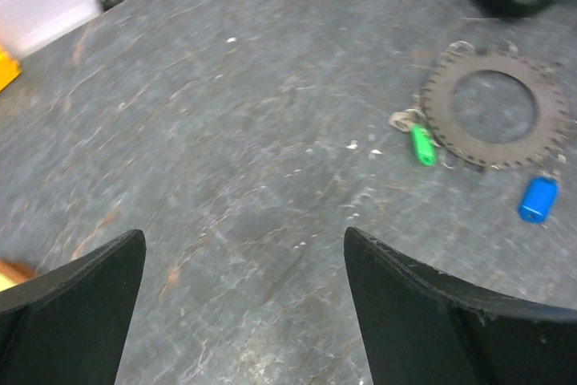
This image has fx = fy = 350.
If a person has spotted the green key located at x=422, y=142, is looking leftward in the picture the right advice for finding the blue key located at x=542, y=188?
No

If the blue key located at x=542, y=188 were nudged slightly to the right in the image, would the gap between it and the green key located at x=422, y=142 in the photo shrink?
No

